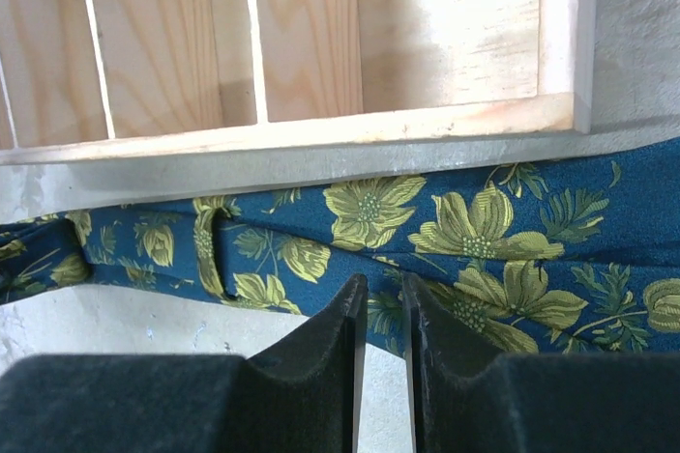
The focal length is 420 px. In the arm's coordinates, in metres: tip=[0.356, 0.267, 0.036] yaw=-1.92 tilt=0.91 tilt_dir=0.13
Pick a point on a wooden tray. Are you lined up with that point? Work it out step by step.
Wooden tray: at (110, 79)
Where the gripper would land if lowered vertically: (392, 278)
Offset right in the picture ≈ -0.086 m
Offset up in the picture ≈ 0.072 m
Picture right, in the arm's axes = (cos(yaw), sin(yaw)) = (cos(-1.92), sin(-1.92)) = (-0.342, -0.940)
Picture up, in the arm's axes = (-sin(yaw), cos(yaw)) = (0.940, -0.342)
Move = offset right × picture right + offset up × picture up = -0.086 × (-0.342, -0.940) + 0.072 × (0.940, -0.342) = (0.097, 0.056) m
Target = tip + move = (0.356, 0.267) + (0.097, 0.056) = (0.453, 0.323) m
Length of the move = √(0.097² + 0.056²) = 0.112 m
Lined up (within 0.02 m)? 0.112 ≥ 0.02, so no
